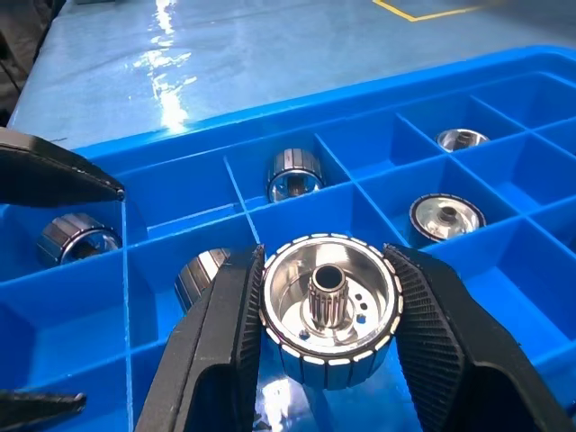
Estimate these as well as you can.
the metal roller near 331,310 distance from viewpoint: 8.1 centimeters
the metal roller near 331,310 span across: 3.2 centimeters
